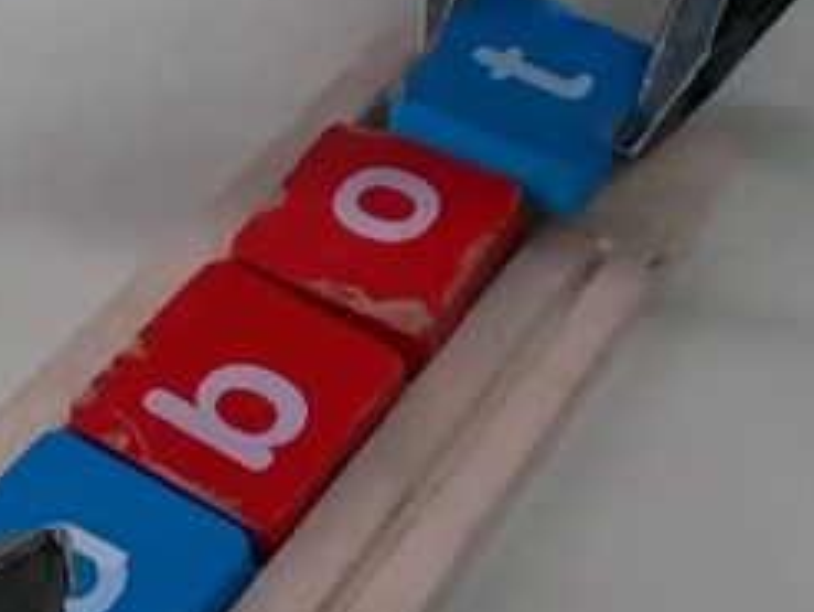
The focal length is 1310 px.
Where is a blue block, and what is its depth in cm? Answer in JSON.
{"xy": [527, 87], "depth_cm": 19.1}
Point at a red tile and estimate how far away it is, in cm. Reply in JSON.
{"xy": [388, 229], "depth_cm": 17.8}
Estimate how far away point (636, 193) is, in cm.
19.4
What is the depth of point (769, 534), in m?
0.162
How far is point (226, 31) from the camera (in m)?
0.218
